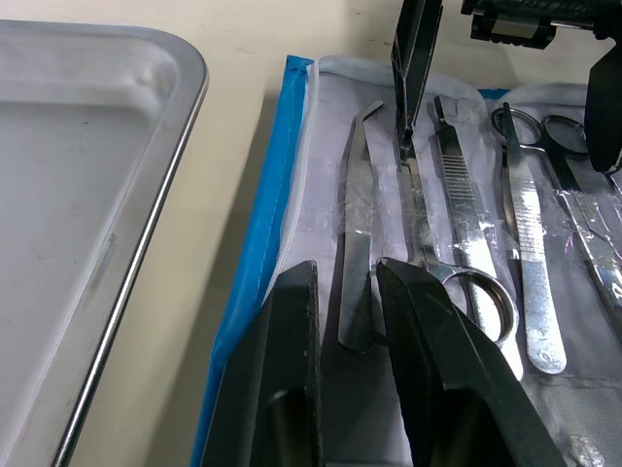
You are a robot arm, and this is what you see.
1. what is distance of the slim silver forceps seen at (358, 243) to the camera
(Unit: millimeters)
Measured from the camera, the slim silver forceps seen at (358, 243) is 114 mm away.
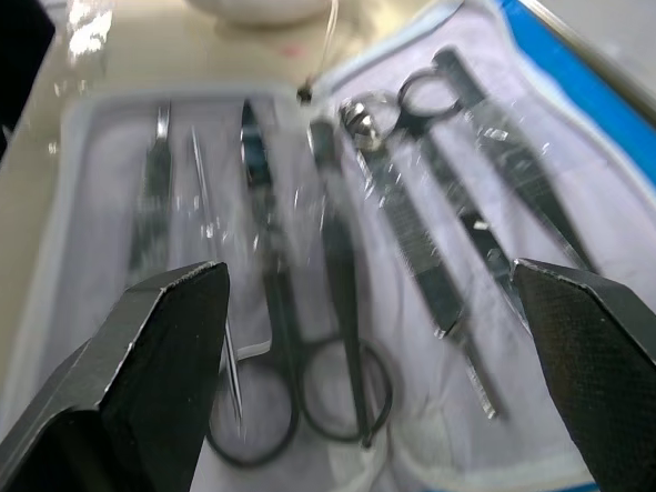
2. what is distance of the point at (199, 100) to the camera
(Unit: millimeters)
Measured from the camera, the point at (199, 100) is 181 mm away.
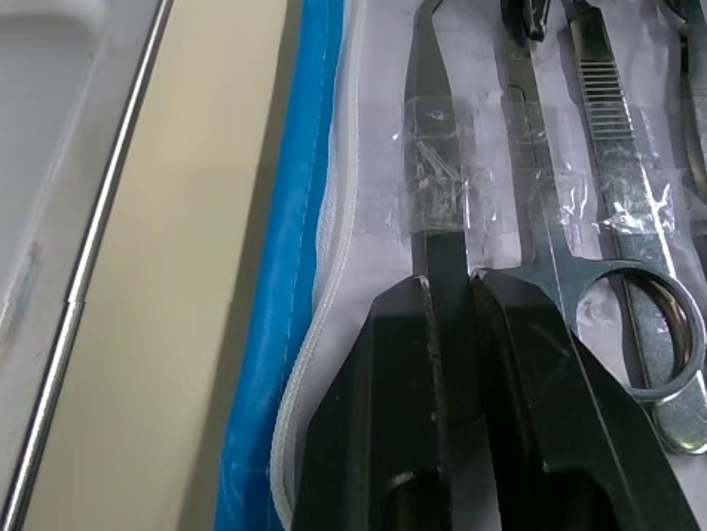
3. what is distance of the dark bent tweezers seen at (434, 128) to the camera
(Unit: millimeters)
Measured from the camera, the dark bent tweezers seen at (434, 128) is 120 mm away.
